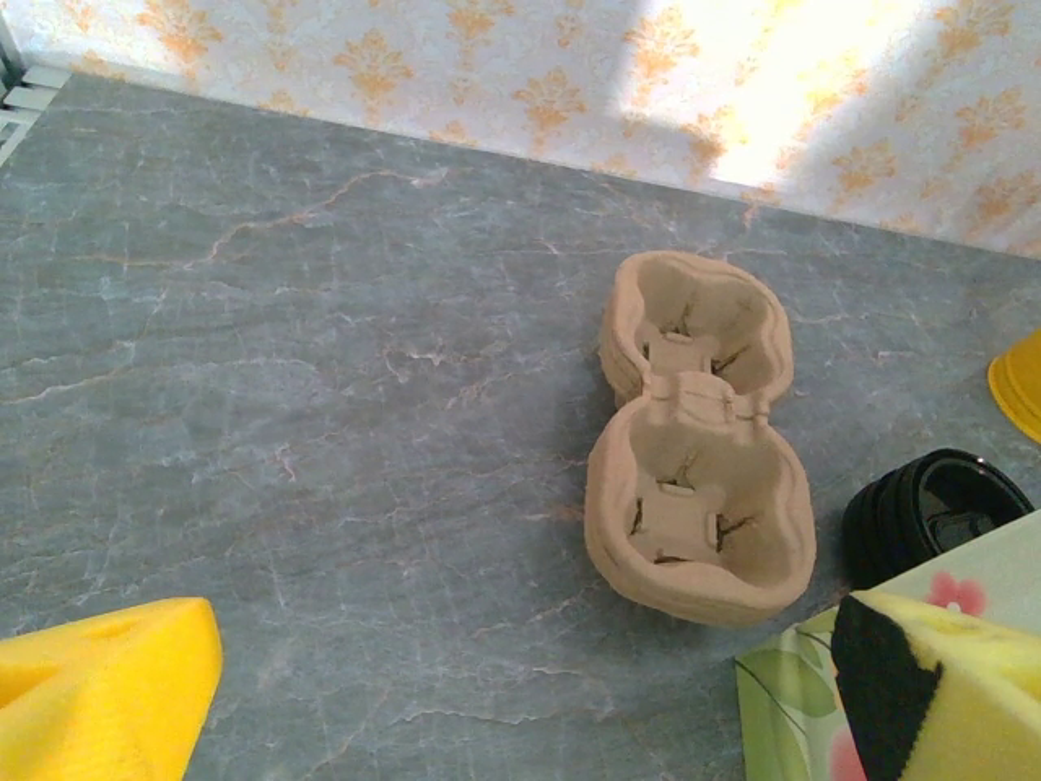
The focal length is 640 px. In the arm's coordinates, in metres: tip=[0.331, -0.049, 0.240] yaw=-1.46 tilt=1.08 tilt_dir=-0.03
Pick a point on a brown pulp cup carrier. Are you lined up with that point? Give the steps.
Brown pulp cup carrier: at (700, 513)
Spot straight below the gripper: (401, 768)
Offset right in the image ≈ 0.144 m
Offset up in the image ≈ 0.119 m
Image right, in the arm's axes = (cos(yaw), sin(yaw)) = (cos(-1.46), sin(-1.46)) = (0.111, -0.994)
Image up, in the arm's axes = (-sin(yaw), cos(yaw)) = (0.994, 0.111)
Move = offset right * image right + offset up * image up = 0.144 * (0.111, -0.994) + 0.119 * (0.994, 0.111) = (0.134, -0.130) m
Target = tip + move = (0.331, -0.049) + (0.134, -0.130) = (0.465, -0.179) m
Distance to move = sqrt(0.134^2 + (-0.130)^2) = 0.187 m
Lined up (within 0.02 m)? 0.187 >= 0.02, so no
